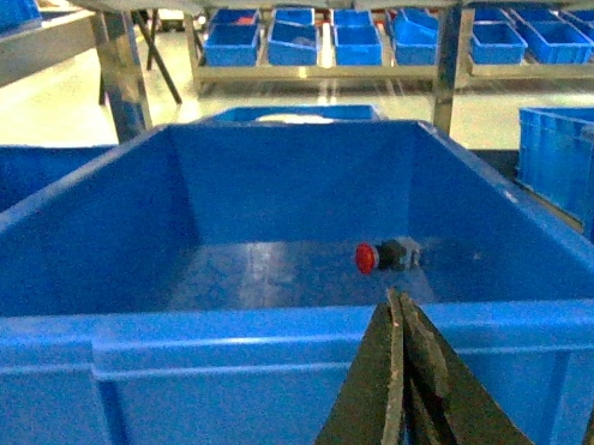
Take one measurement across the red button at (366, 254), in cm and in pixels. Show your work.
Physical span ≈ 3.6 cm
Opposite edges: (366, 244), (366, 274)
Span in pixels = 274 - 244 = 30 px
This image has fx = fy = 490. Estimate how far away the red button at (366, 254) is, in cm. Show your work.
Depth = focal length * physical span / span in pixels = 490 * 3.6 / 30 = 58.8 cm
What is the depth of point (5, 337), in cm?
18.3
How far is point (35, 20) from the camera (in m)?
0.81
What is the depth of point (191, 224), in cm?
66.8
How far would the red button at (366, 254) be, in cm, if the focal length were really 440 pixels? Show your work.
Depth = focal length * physical span / span in pixels = 440 * 3.6 / 30 = 52.8 cm
